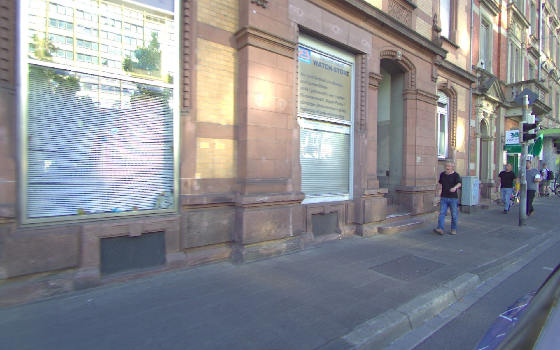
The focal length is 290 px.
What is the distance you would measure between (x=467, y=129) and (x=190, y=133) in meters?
10.5

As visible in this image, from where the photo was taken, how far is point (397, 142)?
8114mm

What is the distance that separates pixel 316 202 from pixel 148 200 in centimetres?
307

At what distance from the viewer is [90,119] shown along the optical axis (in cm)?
379

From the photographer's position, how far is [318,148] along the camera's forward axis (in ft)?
19.4

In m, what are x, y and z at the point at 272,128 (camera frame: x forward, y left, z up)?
(4.83, 0.07, 0.69)

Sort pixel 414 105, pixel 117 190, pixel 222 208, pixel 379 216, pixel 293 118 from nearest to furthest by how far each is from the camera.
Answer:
1. pixel 117 190
2. pixel 222 208
3. pixel 293 118
4. pixel 379 216
5. pixel 414 105

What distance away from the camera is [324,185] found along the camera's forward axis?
603 cm

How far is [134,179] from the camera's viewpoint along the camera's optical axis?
13.5 ft

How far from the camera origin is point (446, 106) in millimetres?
10126

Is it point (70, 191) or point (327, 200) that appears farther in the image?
point (327, 200)

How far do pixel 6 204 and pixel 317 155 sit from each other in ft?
15.4

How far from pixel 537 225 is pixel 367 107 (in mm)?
6476

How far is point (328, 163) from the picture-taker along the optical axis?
20.1ft

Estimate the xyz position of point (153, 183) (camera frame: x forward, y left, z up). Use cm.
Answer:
(424, 180, -17)

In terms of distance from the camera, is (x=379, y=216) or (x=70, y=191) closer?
(x=70, y=191)

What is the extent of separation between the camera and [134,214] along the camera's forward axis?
12.7 feet

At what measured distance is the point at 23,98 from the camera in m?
3.16

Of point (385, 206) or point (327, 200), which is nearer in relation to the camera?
point (327, 200)

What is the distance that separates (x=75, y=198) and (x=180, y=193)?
128 centimetres

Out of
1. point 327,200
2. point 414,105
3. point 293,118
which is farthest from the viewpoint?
point 414,105

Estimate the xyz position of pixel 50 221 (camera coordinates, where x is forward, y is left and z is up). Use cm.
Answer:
(333, 259, -55)

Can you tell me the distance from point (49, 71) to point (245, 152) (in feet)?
8.78
